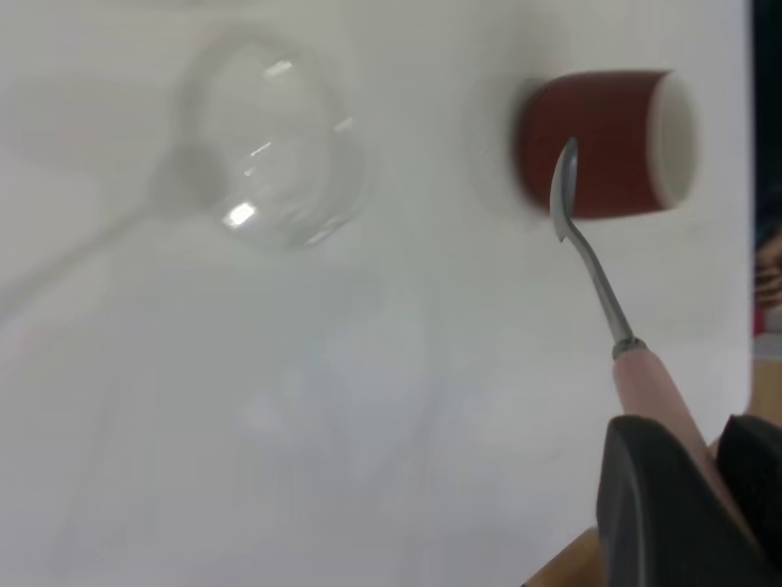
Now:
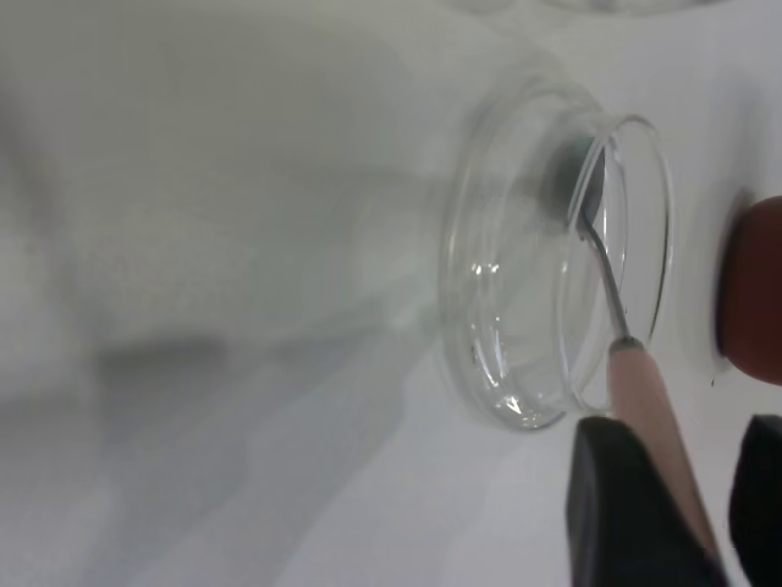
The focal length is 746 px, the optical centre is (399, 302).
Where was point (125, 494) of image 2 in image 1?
[21, 281]
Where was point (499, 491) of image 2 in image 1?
[300, 299]
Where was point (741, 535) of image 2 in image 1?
on the gripper
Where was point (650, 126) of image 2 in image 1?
[399, 49]
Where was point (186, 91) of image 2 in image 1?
[12, 87]
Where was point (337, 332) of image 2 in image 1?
[138, 202]
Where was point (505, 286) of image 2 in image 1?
[272, 170]
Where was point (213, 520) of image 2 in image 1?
[77, 298]
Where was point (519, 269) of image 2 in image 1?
[283, 159]
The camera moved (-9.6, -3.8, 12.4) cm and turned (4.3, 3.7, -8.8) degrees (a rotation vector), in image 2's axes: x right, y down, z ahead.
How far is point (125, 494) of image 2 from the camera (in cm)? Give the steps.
Match in image 1: (21, 281)
Lens distortion: small
Without the rotation = (21, 281) rotated by (-4.3, -3.7, 8.8) degrees = (-37, 274)
Disparity in y = 274 − 494 = -220 px
Pixels from centre = 274 − 302 = -28 px
Depth = (focal length × move down − pixels from centre × move ahead) / disparity = (746 × (-3.8) − (-28) × 12.4) / (-220) = (-2834.8 − (-347.2)) / (-220) = -2487.6 / (-220) = 11.3 cm
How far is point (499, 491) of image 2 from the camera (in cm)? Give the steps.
Match in image 1: (300, 299)
Lens distortion: small
Without the rotation = (300, 299) rotated by (-4.3, -3.7, 8.8) degrees = (248, 336)
Disparity in x = 248 − 499 = -251 px
Pixels from centre = 248 − 399 = -151 px
Depth = (focal length × move right − pixels from centre × move ahead) / disparity = (746 × (-9.6) − (-151) × 12.4) / (-251) = (-7161.6 − (-1872.4)) / (-251) = -5289.2 / (-251) = 21.1 cm
